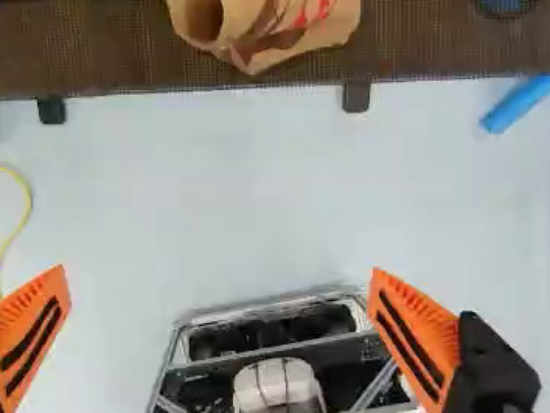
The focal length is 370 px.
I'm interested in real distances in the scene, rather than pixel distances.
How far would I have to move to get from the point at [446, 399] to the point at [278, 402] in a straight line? 667 millimetres
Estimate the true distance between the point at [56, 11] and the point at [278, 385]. 705 millimetres
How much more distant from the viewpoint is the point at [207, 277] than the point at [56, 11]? 748 millimetres
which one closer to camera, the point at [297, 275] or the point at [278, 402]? the point at [278, 402]
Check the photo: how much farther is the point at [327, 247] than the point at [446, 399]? 1058 millimetres
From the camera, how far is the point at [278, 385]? 719 millimetres
